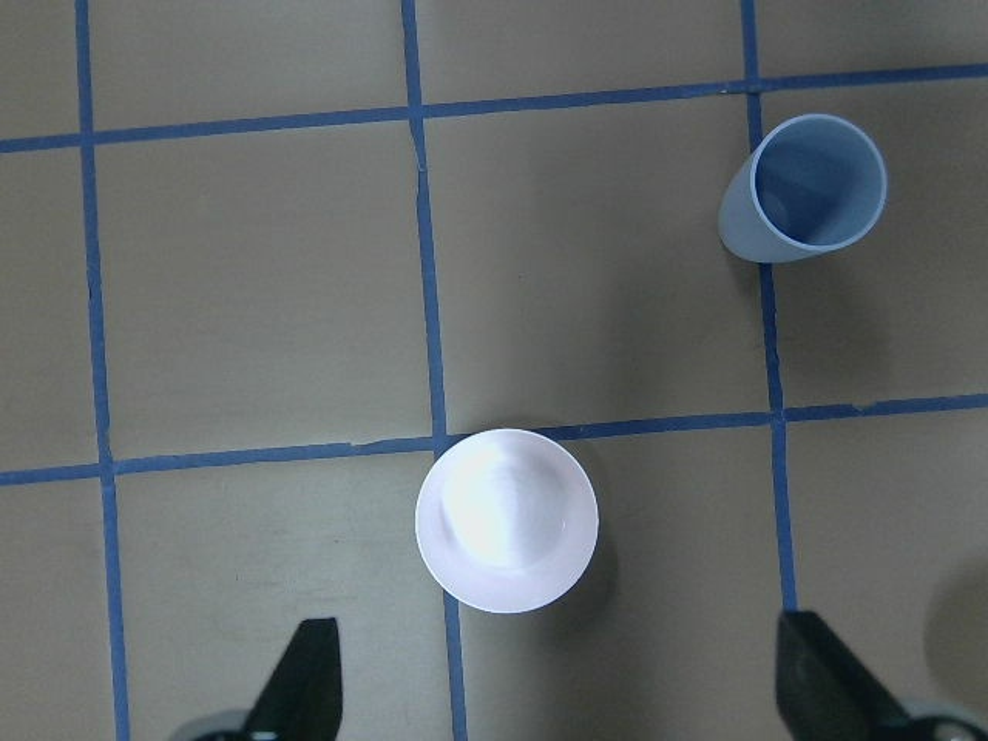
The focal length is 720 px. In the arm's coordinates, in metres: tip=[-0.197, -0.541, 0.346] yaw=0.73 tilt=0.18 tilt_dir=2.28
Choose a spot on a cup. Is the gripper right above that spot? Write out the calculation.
Cup: at (808, 193)
Spot straight below the gripper: (520, 488)
Error right in the image ≈ 0.194 m
Error up in the image ≈ 0.193 m
Image right, in the arm's axes = (cos(yaw), sin(yaw)) = (cos(0.73), sin(0.73)) = (0.745, 0.667)
Image up, in the arm's axes = (-sin(yaw), cos(yaw)) = (-0.667, 0.745)
Move = error right * image right + error up * image up = 0.194 * (0.745, 0.667) + 0.193 * (-0.667, 0.745) = (0.016, 0.273) m
Target = tip + move = (-0.197, -0.541) + (0.016, 0.273) = (-0.181, -0.268) m
Length of the move = sqrt(0.016^2 + 0.273^2) = 0.273 m
Lined up (within 0.02 m)? 0.273 >= 0.02, so no
